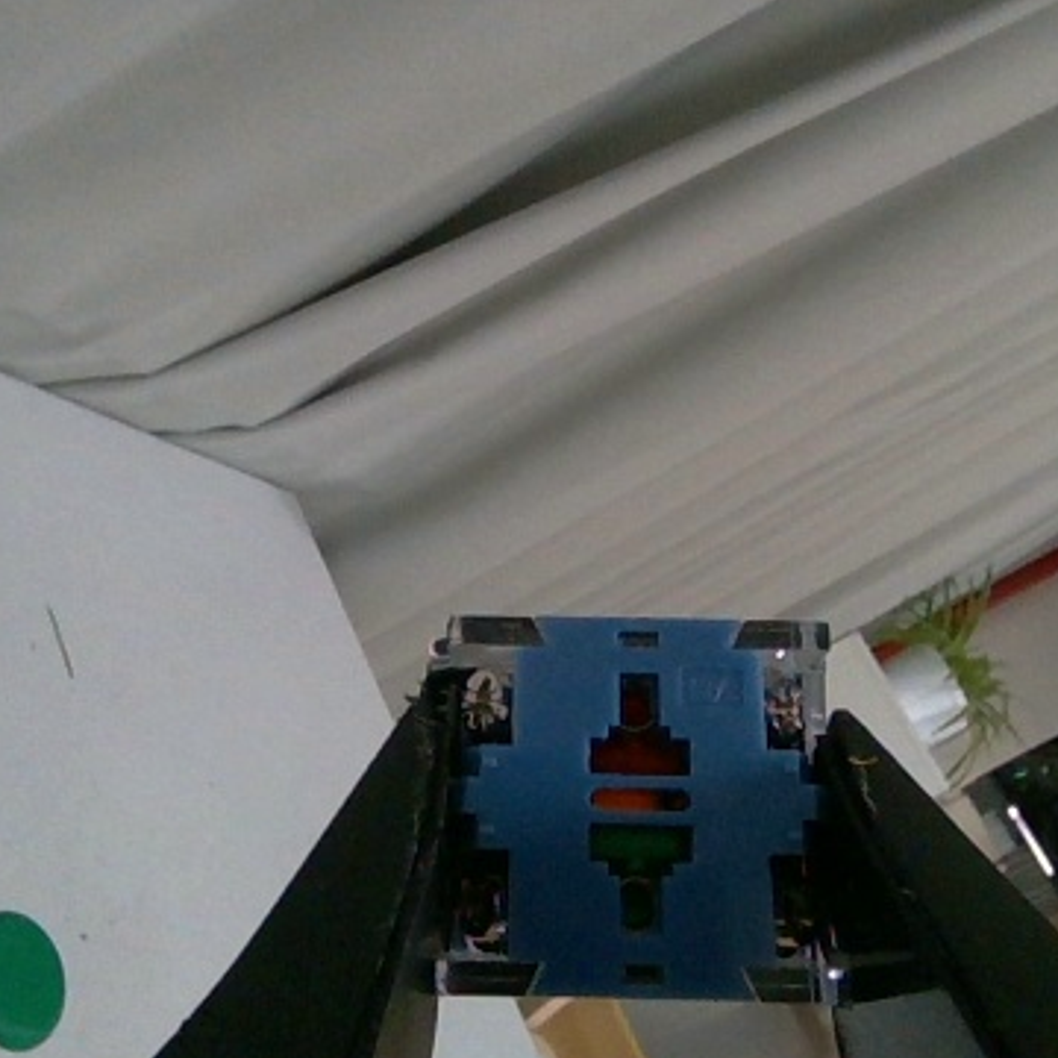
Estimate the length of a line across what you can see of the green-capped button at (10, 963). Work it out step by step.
Real size ~ 3.6 cm
Edges: (10, 912), (10, 1047)
Size in the image = 1047 - 912 = 135 px
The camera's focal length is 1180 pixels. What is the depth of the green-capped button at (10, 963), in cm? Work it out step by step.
Distance = focal length * real size / size in the image = 1180 * 3.6 / 135 = 31.5 cm
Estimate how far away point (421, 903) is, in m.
0.079
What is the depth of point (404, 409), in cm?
80.8
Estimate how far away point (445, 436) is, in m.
0.883
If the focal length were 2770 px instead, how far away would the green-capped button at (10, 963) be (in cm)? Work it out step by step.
Distance = focal length * real size / size in the image = 2770 * 3.6 / 135 = 73.9 cm
